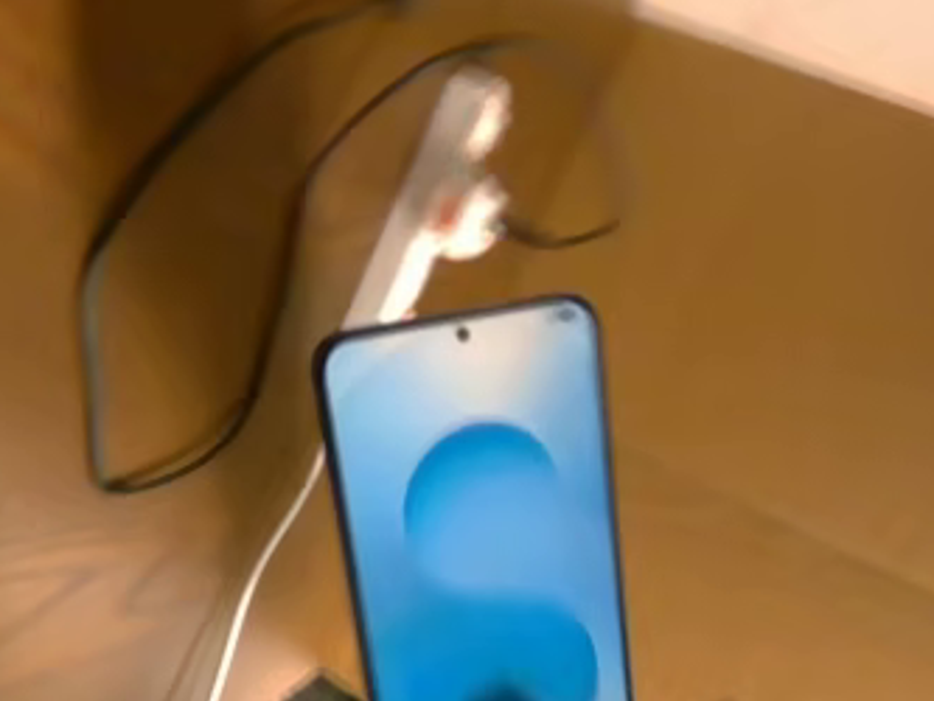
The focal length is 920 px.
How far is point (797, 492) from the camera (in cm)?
91.8
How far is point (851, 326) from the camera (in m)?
0.893
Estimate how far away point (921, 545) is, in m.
0.878
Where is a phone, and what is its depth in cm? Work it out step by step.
Position in the image: (461, 396)
Edge pixels: (360, 623), (618, 580)
Apparent size = √((618 − 360)² + (623 − 580)²) = 262 px
Actual size ≈ 7.1 cm
Depth = focal length × actual size / apparent size = 920 × 7.1 / 262 = 24.9 cm
